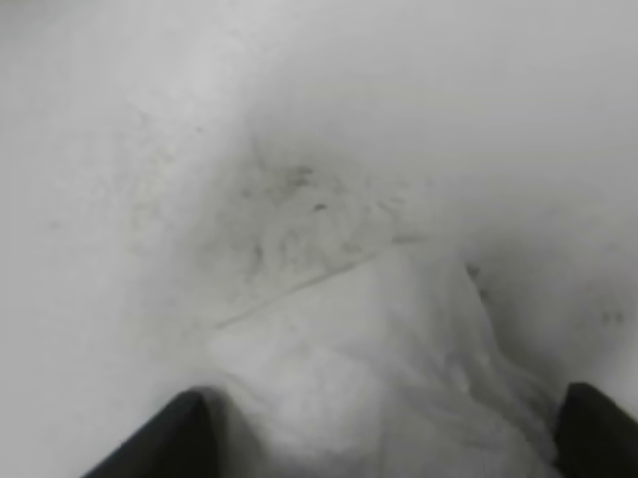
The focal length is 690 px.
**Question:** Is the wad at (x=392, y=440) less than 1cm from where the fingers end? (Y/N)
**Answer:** N

